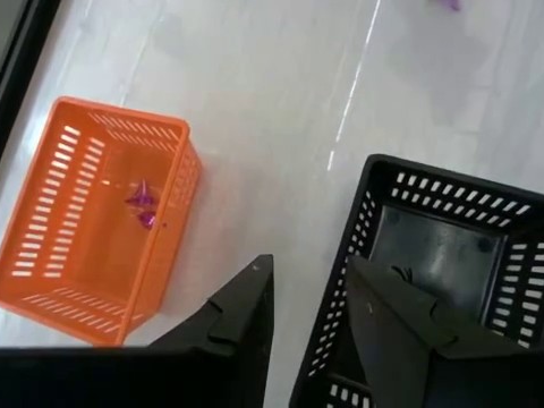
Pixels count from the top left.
Follow the gripper's pointing line: does it get within 5 cm of the black basket at 456,272?
1: No
2: Yes
1: No
how far ahead along the gripper direction is the black basket at 456,272
1: 23.4 cm
2: 11.7 cm
2: 11.7 cm
